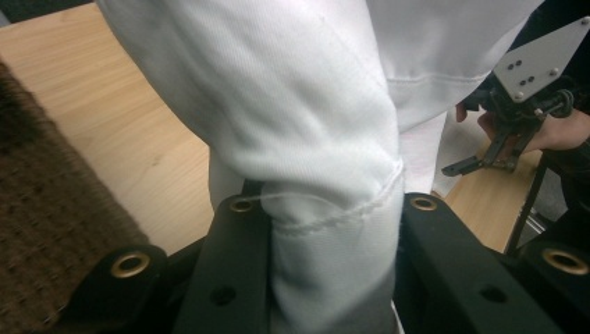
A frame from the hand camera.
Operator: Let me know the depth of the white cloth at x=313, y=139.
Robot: 2.6 inches
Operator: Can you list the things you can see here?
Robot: I can see white fabric held between dark gripper fingers, a light wooden surface, a brown woven material, and a hand with another gripper on the right.
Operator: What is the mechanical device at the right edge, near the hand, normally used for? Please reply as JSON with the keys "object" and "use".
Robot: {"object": "gripper", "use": "grasping and holding objects"}
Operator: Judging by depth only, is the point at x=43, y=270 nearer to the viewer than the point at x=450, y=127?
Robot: Yep
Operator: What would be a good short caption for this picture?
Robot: A gripper holds up a piece of white fabric above a wooden surface.
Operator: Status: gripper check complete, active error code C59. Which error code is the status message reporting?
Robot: The status message reports error code C59.
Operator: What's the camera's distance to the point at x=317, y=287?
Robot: 2.6 inches
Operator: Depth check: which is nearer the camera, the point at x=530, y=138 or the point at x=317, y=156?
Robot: The point at x=317, y=156
